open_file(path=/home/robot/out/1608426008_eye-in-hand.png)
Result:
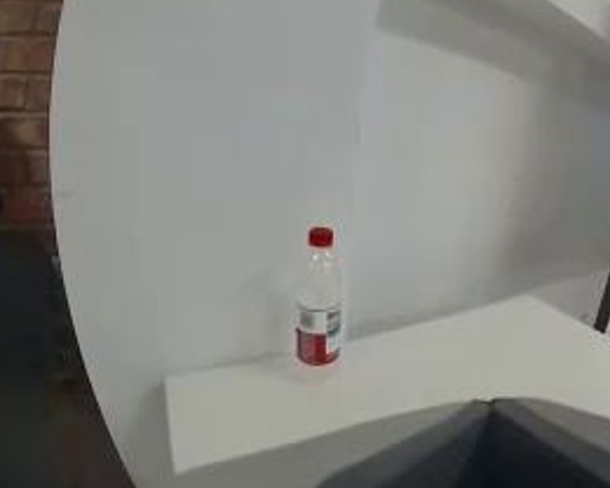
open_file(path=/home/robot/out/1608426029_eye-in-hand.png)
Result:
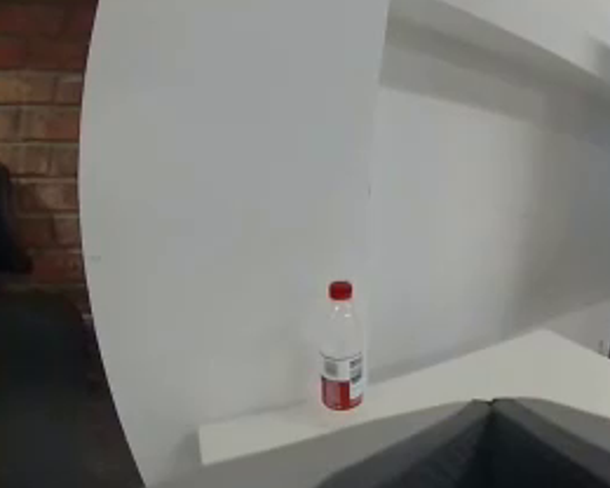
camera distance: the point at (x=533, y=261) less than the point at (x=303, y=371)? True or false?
False.
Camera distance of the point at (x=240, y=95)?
It's 0.457 m away.
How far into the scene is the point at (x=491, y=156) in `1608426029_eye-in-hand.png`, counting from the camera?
Maybe 0.725 m.
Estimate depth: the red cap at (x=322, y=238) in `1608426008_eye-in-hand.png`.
It's 0.458 m away.
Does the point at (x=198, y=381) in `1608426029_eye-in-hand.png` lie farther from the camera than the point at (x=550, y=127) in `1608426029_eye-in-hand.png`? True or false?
False.
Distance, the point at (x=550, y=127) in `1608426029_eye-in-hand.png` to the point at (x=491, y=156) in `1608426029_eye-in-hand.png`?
Just about 0.236 m.
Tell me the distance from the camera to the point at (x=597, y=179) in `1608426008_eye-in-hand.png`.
0.846 m or so.
